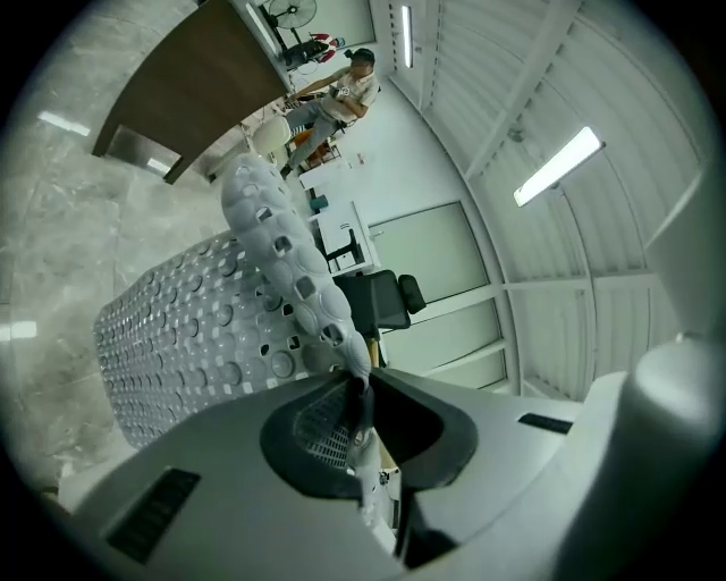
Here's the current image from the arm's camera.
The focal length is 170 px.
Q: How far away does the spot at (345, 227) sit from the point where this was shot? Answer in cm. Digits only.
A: 224
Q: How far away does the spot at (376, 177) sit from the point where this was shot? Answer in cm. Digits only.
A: 261
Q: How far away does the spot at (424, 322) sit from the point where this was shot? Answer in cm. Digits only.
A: 258
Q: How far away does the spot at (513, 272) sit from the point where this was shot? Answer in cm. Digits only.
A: 212
